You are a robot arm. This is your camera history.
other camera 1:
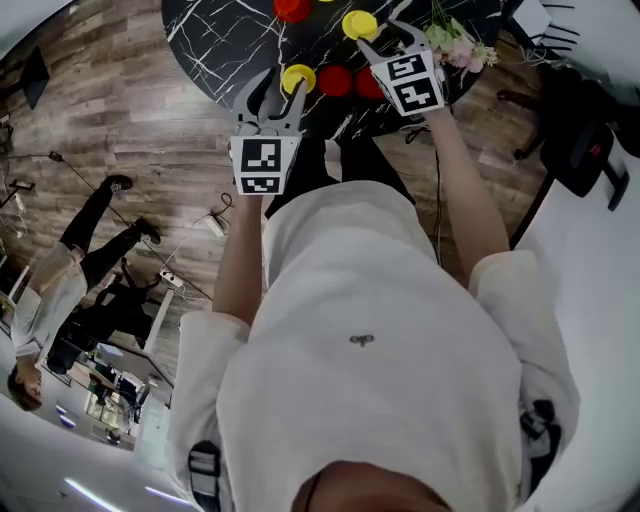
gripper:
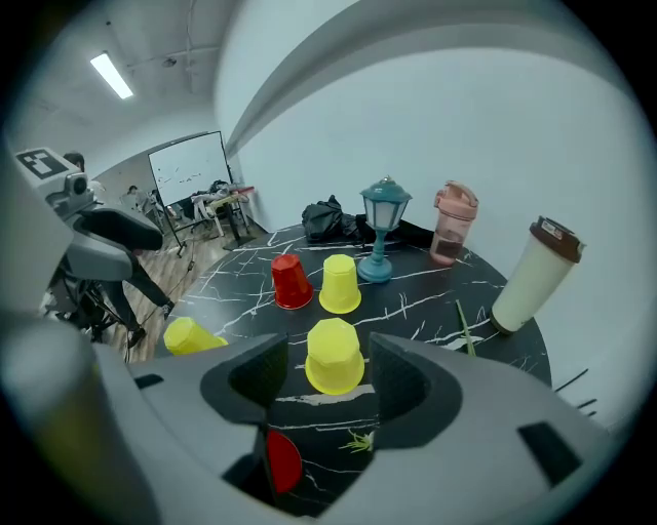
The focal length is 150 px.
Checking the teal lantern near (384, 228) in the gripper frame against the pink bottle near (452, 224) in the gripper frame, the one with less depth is the teal lantern.
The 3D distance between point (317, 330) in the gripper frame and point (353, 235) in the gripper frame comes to 34.2 centimetres.
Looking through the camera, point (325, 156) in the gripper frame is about 71.0 centimetres away.
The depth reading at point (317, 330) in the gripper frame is 14.2 centimetres.
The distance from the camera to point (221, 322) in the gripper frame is 23.6 centimetres.
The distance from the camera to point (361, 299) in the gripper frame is 26.7 centimetres.
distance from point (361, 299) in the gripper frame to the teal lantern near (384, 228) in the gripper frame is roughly 13.0 centimetres
